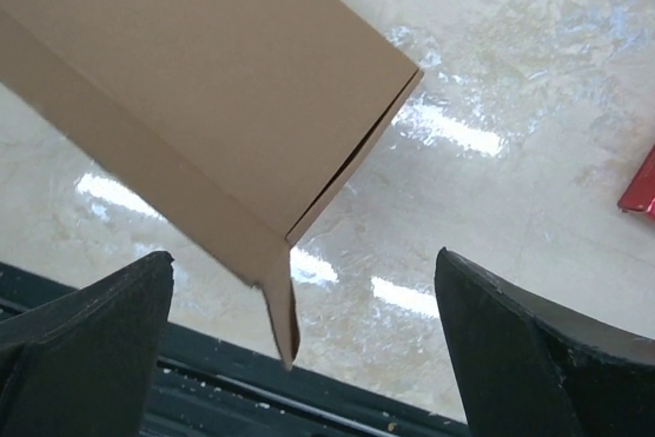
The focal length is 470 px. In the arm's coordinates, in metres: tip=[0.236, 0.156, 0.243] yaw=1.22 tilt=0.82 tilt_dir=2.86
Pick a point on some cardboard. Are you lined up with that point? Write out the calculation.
Cardboard: pixel (219, 83)
Spot straight below the gripper: (325, 208)
Offset right in the picture ≈ -0.066 m
Offset up in the picture ≈ 0.087 m
Picture right, in the arm's axes = (cos(yaw), sin(yaw)) = (cos(1.22), sin(1.22)) = (0.344, 0.939)
Picture up, in the arm's axes = (-sin(yaw), cos(yaw)) = (-0.939, 0.344)
Move = offset right × picture right + offset up × picture up = -0.066 × (0.344, 0.939) + 0.087 × (-0.939, 0.344) = (-0.104, -0.032) m
Goal = tip + move = (0.236, 0.156) + (-0.104, -0.032) = (0.132, 0.124) m
Distance to move = √((-0.104)² + (-0.032)²) = 0.109 m
Lined up (within 0.02 m)? 0.109 ≥ 0.02, so no
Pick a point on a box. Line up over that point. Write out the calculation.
Box: pixel (648, 194)
Spot straight below the gripper: (325, 208)
Offset right in the picture ≈ 0.237 m
Offset up in the picture ≈ 0.012 m
Picture right, in the arm's axes = (cos(yaw), sin(yaw)) = (cos(1.22), sin(1.22)) = (0.344, 0.939)
Picture up, in the arm's axes = (-sin(yaw), cos(yaw)) = (-0.939, 0.344)
Move = offset right × picture right + offset up × picture up = 0.237 × (0.344, 0.939) + 0.012 × (-0.939, 0.344) = (0.070, 0.227) m
Goal = tip + move = (0.236, 0.156) + (0.070, 0.227) = (0.306, 0.383) m
Distance to move = √(0.070² + 0.227²) = 0.238 m
Lined up already (within 0.02 m)? 0.238 ≥ 0.02, so no
